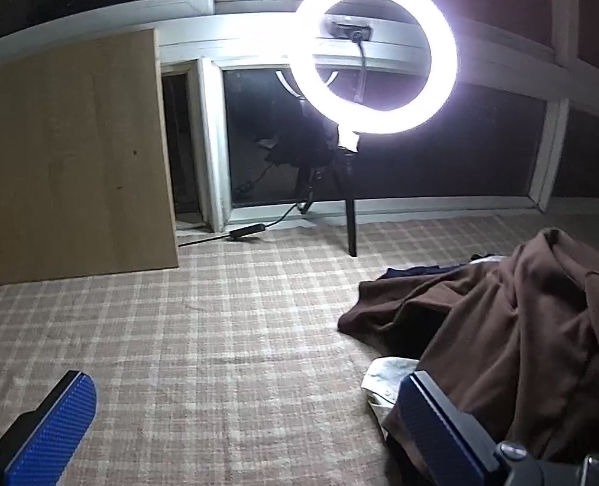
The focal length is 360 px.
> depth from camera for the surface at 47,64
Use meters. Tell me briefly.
The range from the camera to the surface at 47,64 is 0.437 meters.
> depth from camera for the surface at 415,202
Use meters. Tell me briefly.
The range from the camera to the surface at 415,202 is 0.817 meters.
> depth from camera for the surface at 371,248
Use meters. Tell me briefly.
The range from the camera to the surface at 371,248 is 0.682 meters.
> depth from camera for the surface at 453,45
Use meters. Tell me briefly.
The range from the camera to the surface at 453,45 is 0.471 meters.
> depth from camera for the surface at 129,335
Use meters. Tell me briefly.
The range from the camera to the surface at 129,335 is 0.453 meters.
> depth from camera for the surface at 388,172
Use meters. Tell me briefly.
The range from the camera to the surface at 388,172 is 0.784 meters.
